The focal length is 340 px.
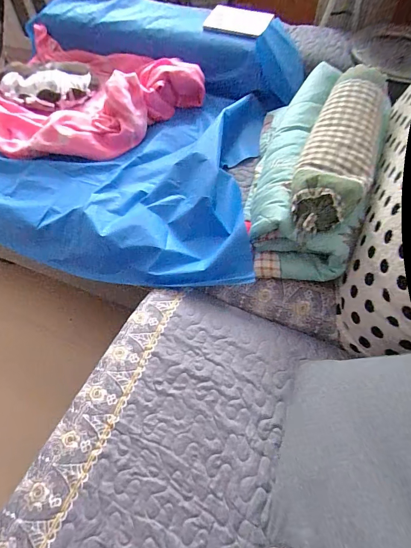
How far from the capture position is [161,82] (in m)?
1.009

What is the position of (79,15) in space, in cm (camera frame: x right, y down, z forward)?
(-43.4, -89.3, 118.7)

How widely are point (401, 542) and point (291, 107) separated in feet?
2.852

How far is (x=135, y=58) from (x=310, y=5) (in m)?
0.902

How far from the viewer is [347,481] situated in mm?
393

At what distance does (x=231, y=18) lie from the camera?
3.529 feet

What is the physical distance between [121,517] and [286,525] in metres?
0.267

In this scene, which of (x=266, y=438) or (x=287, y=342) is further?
(x=287, y=342)

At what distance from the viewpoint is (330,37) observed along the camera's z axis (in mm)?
1006

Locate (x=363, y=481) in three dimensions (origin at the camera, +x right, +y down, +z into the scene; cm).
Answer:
(17.5, 23.0, 38.0)

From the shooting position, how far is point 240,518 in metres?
0.533

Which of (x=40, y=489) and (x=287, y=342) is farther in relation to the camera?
(x=287, y=342)

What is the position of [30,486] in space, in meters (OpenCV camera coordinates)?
(-0.290, 0.352, 0.571)

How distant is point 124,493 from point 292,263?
0.529 m

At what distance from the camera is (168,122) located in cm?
108.2

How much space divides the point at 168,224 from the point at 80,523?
607 millimetres

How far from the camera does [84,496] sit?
0.556 m

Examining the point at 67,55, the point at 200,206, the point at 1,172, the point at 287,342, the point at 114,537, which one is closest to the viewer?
the point at 114,537

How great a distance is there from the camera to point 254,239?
2.593 ft

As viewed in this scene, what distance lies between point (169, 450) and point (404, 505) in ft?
1.206

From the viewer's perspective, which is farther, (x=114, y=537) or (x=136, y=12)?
(x=136, y=12)

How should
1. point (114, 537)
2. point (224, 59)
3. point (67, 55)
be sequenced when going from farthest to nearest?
point (67, 55), point (224, 59), point (114, 537)

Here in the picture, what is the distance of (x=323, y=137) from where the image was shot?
28.05 inches
